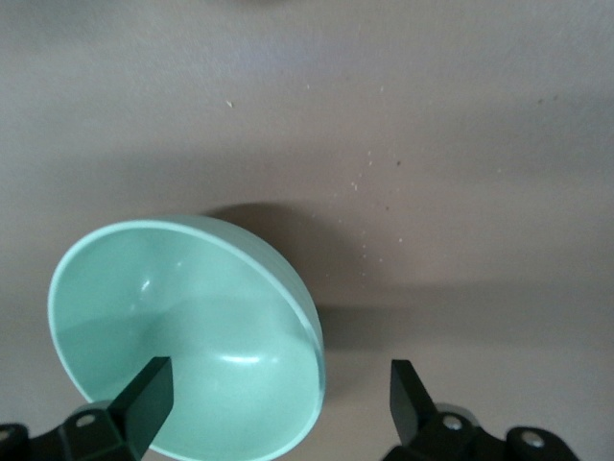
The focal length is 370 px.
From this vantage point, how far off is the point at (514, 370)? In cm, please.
Approximately 19.8 centimeters.
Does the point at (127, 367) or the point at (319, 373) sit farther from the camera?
The point at (127, 367).
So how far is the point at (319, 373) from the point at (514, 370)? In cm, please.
Approximately 11.8 centimeters.
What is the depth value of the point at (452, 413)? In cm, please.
Approximately 10.6 centimeters.
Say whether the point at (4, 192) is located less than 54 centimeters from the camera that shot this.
Yep.
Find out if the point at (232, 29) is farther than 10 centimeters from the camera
Yep.
